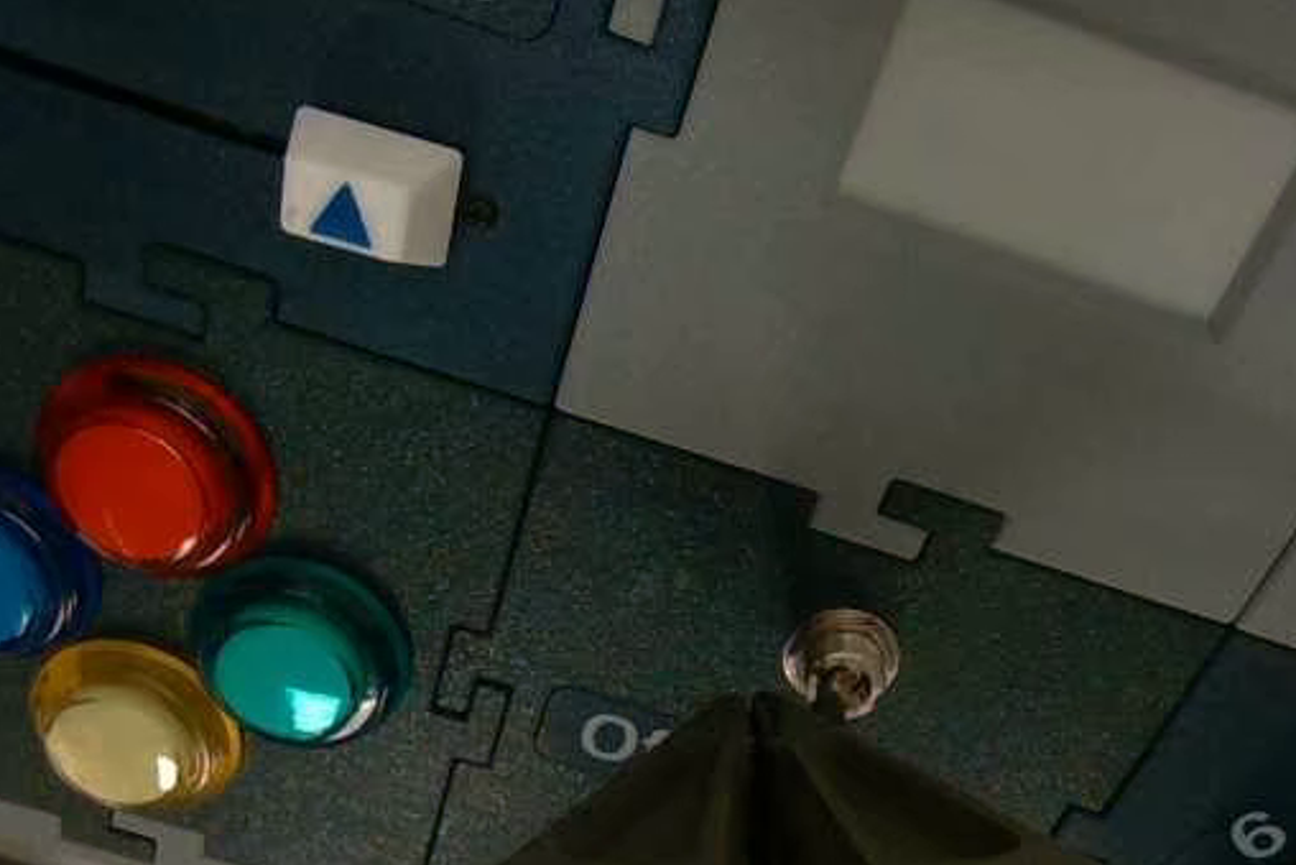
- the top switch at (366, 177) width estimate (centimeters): 2
